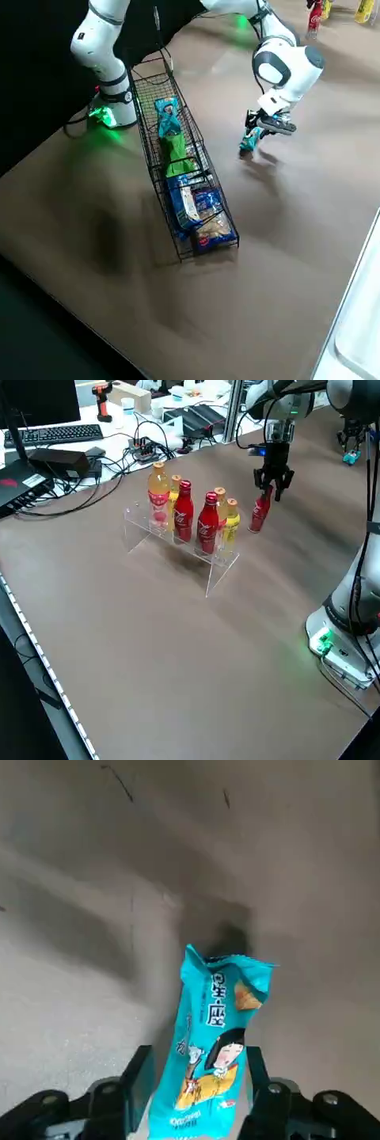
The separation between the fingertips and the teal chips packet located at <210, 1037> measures 1 cm.
